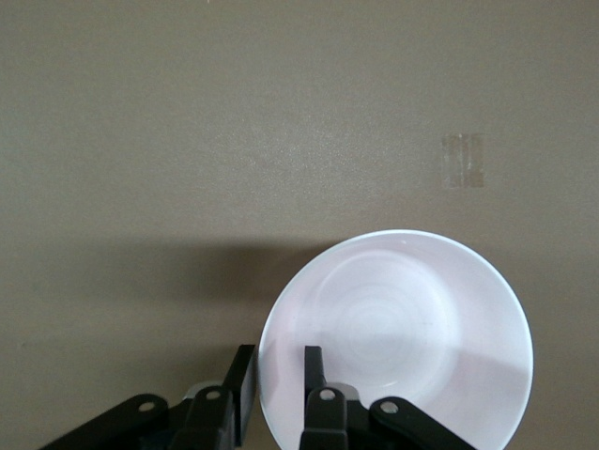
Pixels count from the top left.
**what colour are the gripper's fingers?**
black

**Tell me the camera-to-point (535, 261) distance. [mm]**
198

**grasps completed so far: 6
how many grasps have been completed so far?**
6 grasps

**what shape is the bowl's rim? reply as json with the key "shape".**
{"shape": "round"}

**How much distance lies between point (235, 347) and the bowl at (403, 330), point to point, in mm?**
90

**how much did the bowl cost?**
i can't tell the bowl's price from a photo.

